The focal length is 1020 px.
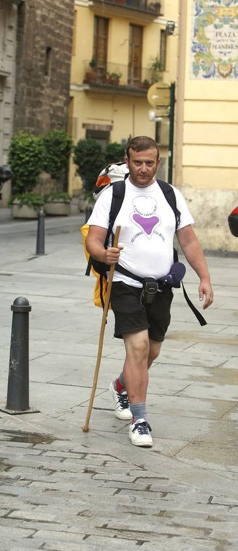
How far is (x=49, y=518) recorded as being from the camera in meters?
4.50

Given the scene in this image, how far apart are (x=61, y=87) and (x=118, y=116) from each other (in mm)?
9803

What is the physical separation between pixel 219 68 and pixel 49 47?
58.3 feet

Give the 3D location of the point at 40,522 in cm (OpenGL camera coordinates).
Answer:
(-34, -107, -445)

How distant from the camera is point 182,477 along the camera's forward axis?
5.24 metres

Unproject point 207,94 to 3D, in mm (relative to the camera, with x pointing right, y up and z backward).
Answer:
(1501, 3074, -17356)

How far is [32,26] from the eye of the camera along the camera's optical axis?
32578 millimetres

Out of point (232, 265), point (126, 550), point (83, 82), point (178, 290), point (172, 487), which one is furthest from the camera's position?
point (83, 82)

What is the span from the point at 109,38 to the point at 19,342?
38.9 meters

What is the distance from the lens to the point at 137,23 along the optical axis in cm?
4521

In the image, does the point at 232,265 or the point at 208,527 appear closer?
the point at 208,527

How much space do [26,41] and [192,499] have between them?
2899cm

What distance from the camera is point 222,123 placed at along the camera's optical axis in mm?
17416

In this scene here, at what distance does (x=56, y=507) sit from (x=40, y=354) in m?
3.93

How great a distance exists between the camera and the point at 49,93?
3447 centimetres

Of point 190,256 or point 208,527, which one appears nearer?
point 208,527

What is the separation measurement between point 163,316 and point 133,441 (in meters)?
0.74

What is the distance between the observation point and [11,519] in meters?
4.48

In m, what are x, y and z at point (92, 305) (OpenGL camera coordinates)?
(-0.30, -0.34, -11.60)

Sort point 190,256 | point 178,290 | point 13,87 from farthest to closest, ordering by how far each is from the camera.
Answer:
point 13,87, point 178,290, point 190,256

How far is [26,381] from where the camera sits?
6576mm

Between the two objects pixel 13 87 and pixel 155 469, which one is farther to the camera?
pixel 13 87

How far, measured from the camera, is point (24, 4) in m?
32.0
